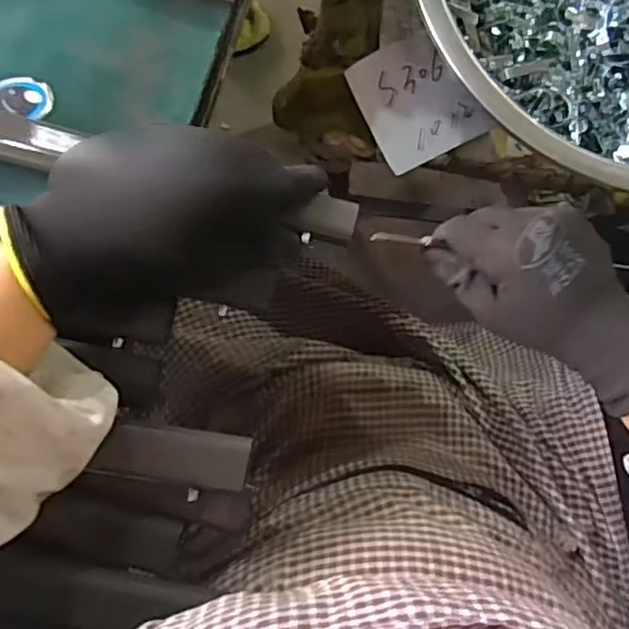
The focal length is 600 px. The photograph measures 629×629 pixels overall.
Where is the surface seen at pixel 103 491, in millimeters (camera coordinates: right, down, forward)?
(-105, 91, 349)

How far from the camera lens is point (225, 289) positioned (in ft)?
1.15

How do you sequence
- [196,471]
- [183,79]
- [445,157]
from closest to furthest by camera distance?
[196,471]
[183,79]
[445,157]

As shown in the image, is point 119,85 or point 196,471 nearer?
point 196,471

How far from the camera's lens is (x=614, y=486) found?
0.44 m

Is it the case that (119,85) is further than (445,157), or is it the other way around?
(445,157)

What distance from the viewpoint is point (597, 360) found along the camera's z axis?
0.32m

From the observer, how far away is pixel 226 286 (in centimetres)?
35.1

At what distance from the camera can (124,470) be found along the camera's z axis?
32.8 cm

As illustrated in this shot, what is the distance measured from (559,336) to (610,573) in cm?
22.9

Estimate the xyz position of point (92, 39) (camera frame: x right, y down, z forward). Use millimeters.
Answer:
(-129, -169, 384)

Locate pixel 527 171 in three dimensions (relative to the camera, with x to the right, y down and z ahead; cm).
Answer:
(19.5, -13.0, 50.6)

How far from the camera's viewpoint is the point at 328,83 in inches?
19.63

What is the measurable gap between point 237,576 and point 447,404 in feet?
0.71

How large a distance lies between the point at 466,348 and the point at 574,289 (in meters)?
0.21

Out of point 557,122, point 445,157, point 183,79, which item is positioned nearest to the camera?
point 183,79

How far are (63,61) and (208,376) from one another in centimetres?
25.6

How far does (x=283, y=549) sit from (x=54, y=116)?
0.29 metres

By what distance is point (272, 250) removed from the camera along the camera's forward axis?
345 mm

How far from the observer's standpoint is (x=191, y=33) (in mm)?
379

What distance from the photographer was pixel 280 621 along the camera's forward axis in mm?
236

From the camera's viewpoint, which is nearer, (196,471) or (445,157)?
(196,471)

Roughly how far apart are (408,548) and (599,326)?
16.7cm
